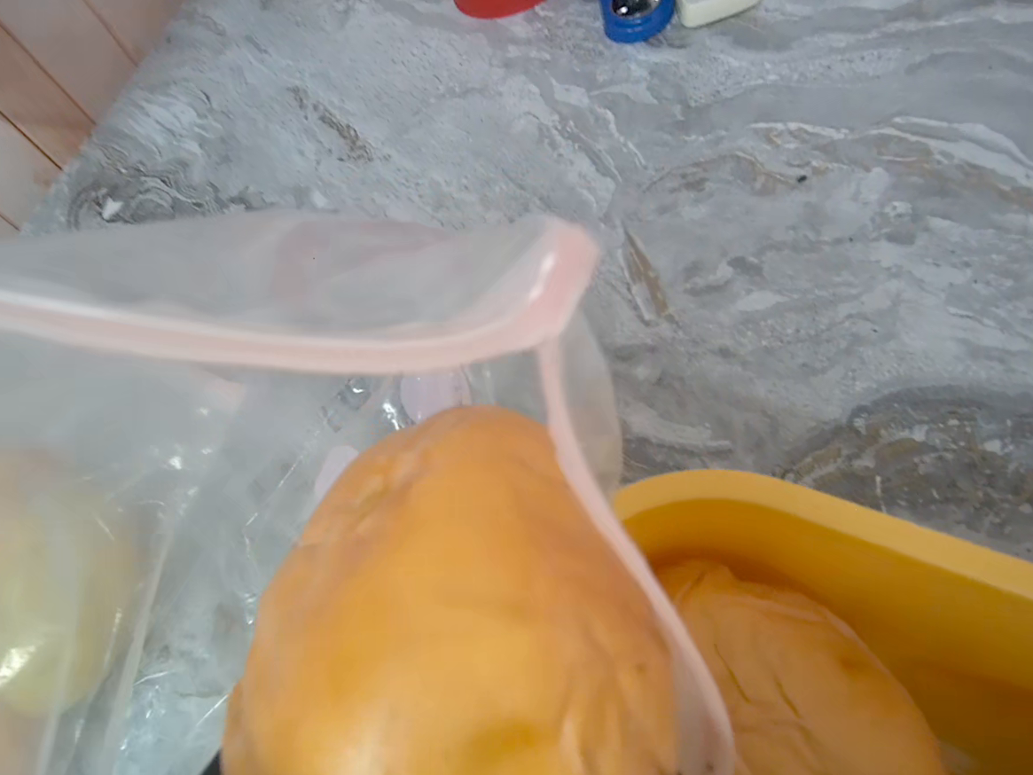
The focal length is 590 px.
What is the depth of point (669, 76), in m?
0.315
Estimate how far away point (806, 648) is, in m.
0.151
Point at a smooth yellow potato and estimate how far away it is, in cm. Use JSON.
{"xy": [451, 754], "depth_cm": 6.3}
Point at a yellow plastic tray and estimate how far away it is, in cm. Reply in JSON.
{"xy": [966, 614], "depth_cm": 13.8}
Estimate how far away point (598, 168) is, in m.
0.308
